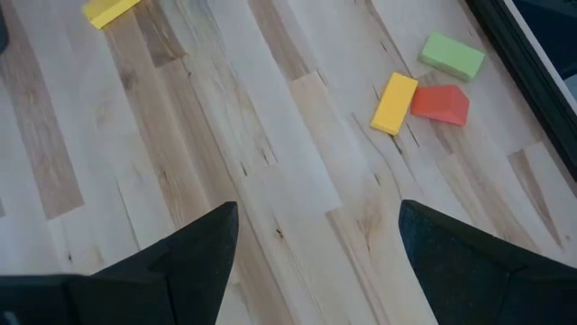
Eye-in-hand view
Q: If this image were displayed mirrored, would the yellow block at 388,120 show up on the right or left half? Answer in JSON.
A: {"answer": "left"}
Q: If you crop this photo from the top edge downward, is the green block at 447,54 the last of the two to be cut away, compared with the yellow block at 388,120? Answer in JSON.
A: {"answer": "no"}
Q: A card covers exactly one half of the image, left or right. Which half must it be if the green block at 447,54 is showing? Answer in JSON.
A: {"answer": "left"}
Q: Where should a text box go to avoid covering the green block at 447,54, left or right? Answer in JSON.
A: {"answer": "left"}
